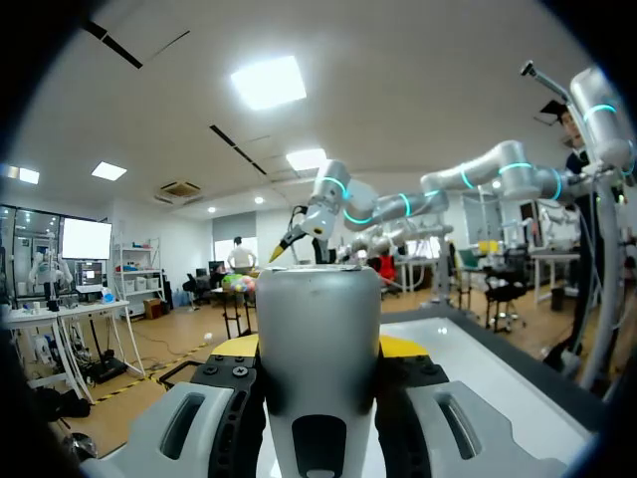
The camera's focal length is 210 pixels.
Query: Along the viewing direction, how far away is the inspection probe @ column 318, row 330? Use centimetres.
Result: Looks like 7.0 centimetres.
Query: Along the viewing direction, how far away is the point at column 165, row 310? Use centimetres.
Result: Looks like 343.4 centimetres.
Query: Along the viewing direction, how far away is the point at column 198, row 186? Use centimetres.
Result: Looks like 352.9 centimetres.
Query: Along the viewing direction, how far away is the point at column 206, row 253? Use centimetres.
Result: Looks like 533.1 centimetres.
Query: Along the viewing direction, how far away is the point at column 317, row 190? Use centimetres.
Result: Looks like 60.4 centimetres.
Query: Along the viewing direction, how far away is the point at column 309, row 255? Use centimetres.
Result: Looks like 483.2 centimetres.
